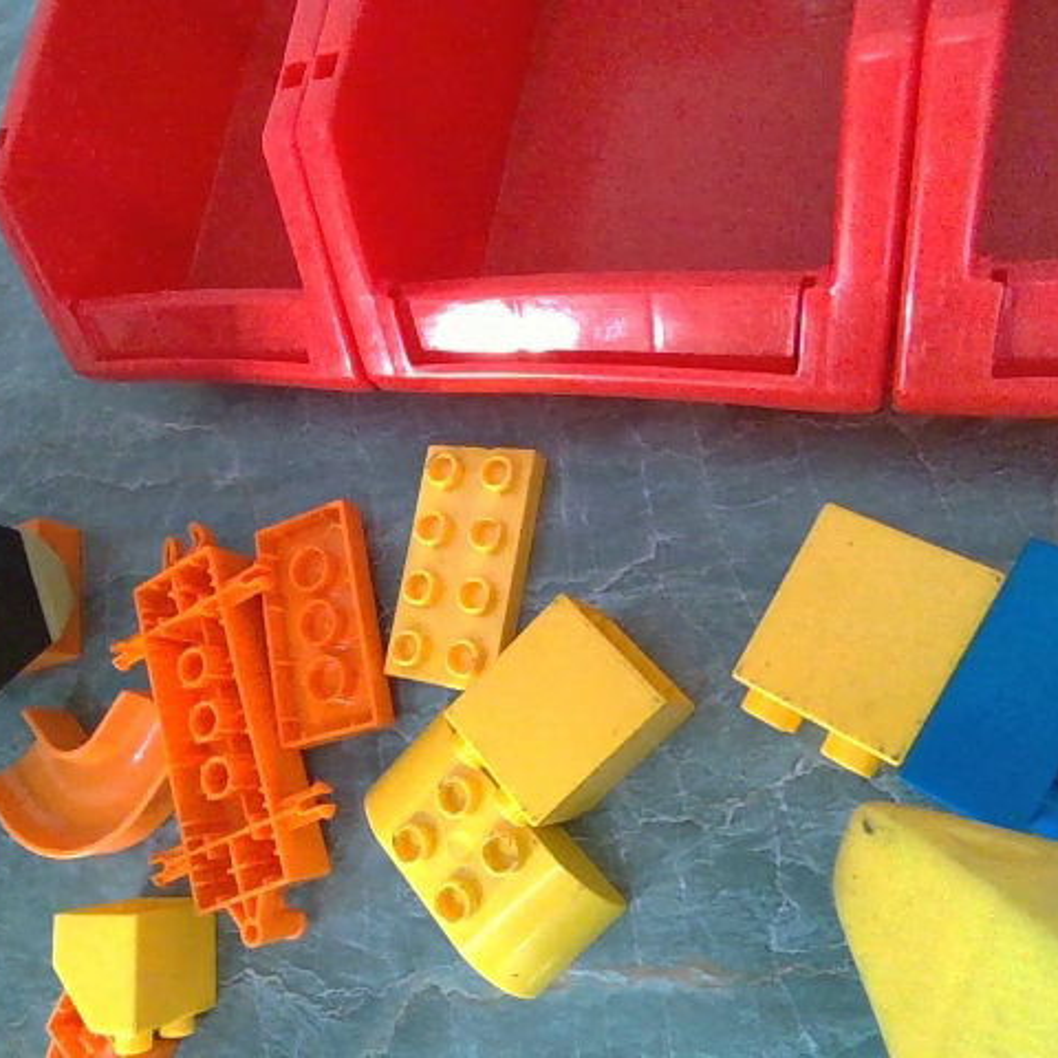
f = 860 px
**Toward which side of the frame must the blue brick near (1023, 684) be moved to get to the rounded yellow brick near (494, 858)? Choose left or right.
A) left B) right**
A

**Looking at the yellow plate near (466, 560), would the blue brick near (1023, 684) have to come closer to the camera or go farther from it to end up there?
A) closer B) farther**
B

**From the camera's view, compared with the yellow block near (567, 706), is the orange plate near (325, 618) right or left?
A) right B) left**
B

